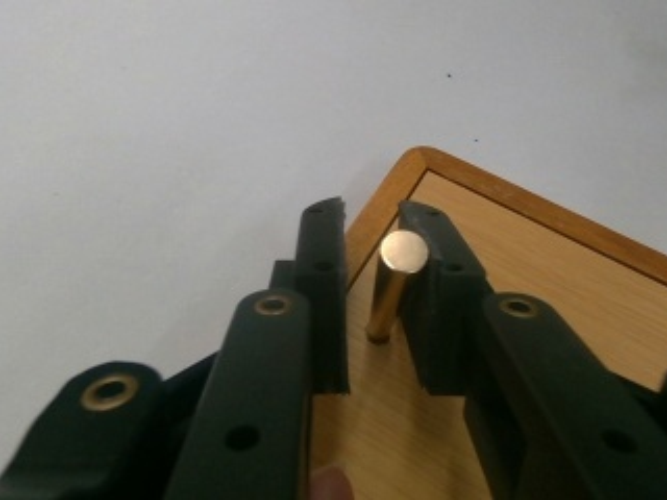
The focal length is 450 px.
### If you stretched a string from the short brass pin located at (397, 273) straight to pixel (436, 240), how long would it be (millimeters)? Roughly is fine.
10 mm

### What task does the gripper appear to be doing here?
It seems to be grasping or placing a small metal pin at the wooden board.

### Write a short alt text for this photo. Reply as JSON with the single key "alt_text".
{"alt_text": "Dark gripper jaws on either side of a gold-coloured metal pin above a wooden board on a pale surface"}

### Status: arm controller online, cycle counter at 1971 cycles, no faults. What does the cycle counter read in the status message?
The cycle counter reads 1971 cycles.

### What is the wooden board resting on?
A plain whitish surface

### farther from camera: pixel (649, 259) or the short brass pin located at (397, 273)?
Pixel (649, 259)

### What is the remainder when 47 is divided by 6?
The remainder is 5, because 6 times 7 is 42 and 47 minus 42 is 5.

